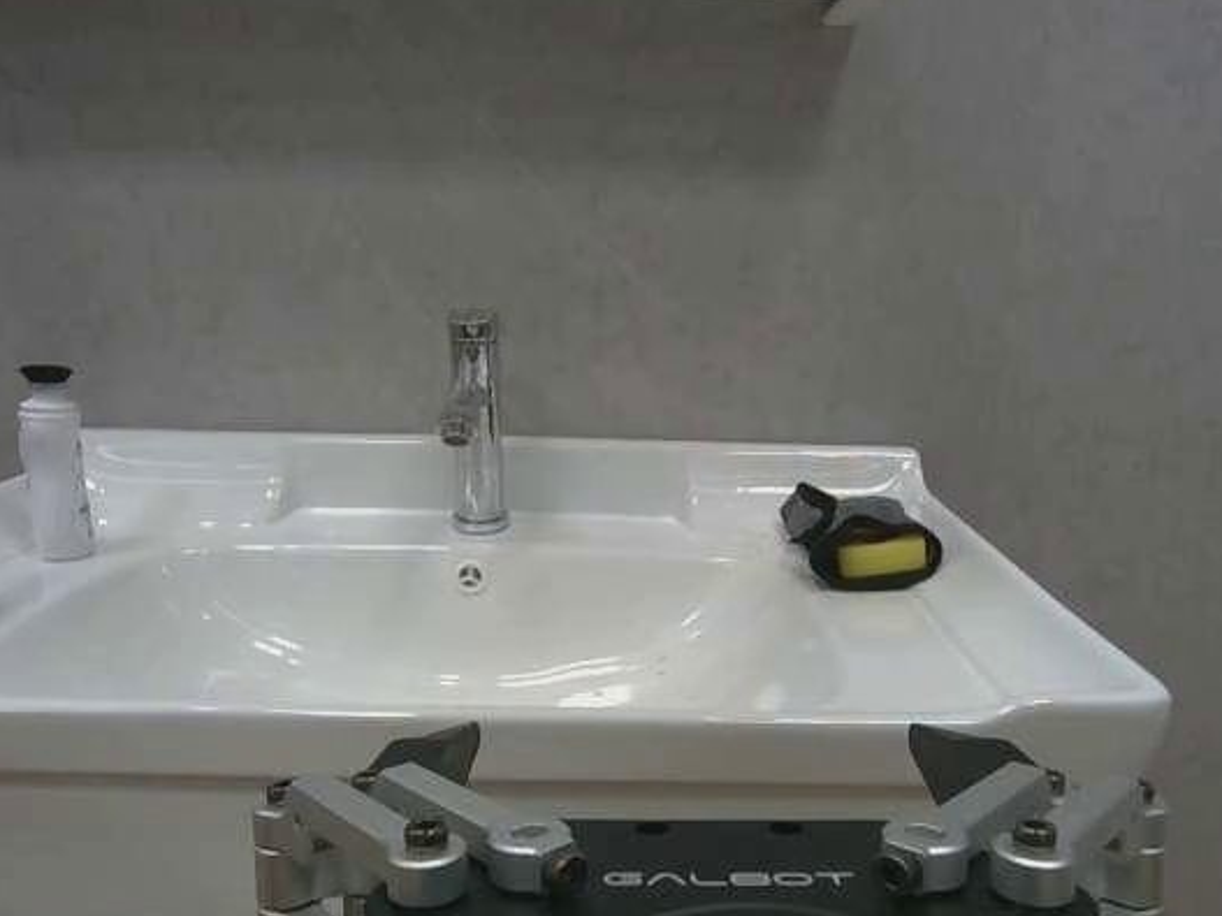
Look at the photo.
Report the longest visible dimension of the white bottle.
5.8 inches
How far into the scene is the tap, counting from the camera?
26.5 inches
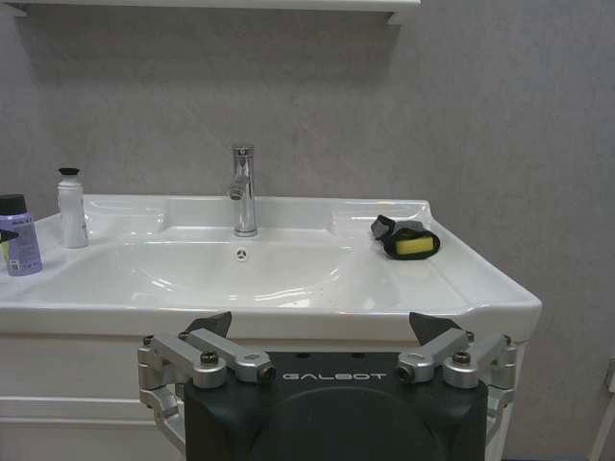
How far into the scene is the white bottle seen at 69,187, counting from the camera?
26.4 inches
